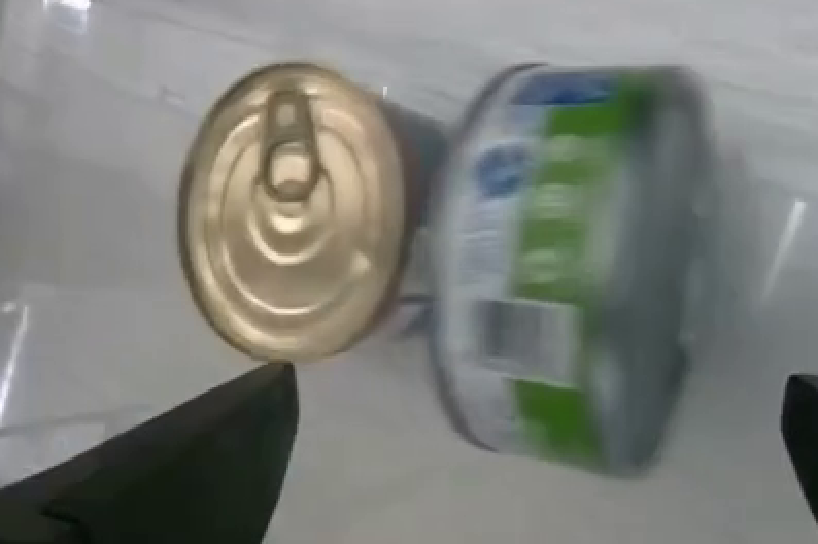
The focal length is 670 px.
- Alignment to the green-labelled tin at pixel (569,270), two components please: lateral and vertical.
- 0.4 centimeters right; 1.7 centimeters up
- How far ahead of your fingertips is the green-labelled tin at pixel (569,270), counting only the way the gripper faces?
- 1.3 centimeters
